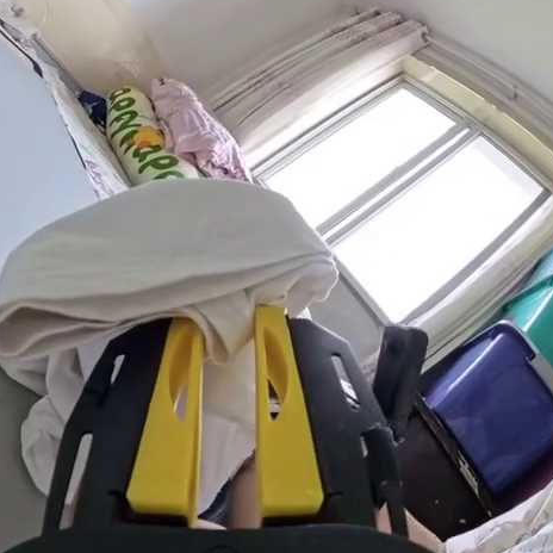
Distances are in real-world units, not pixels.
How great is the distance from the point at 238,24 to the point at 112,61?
123.8 centimetres

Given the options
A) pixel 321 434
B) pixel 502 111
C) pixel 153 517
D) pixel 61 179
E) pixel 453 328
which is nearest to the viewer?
pixel 153 517

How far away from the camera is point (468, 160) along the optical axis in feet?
8.425

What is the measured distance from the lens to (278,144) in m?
2.823

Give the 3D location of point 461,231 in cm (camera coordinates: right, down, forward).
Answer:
(142.5, -35.5, 237.8)

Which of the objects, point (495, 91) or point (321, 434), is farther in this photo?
point (495, 91)

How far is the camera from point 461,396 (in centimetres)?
113.5

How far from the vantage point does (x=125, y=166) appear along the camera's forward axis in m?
1.863

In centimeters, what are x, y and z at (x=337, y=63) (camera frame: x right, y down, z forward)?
(58.9, -188.3, 265.6)

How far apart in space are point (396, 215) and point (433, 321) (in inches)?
42.38

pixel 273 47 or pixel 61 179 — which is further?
pixel 273 47

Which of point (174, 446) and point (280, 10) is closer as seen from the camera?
point (174, 446)

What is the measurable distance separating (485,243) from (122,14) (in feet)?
10.728

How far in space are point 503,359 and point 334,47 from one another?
295.3cm

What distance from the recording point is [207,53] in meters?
2.701

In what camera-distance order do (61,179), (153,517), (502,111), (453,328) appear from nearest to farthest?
(153,517) → (61,179) → (453,328) → (502,111)

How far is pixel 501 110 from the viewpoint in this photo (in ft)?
7.588

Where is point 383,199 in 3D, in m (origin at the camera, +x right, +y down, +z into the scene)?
(0.859, -0.616, 2.608)

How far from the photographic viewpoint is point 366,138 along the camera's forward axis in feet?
9.483

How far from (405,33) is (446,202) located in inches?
66.78

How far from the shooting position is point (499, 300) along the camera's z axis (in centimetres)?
168.2

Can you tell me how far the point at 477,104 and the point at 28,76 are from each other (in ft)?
10.653

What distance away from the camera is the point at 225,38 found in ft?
8.855
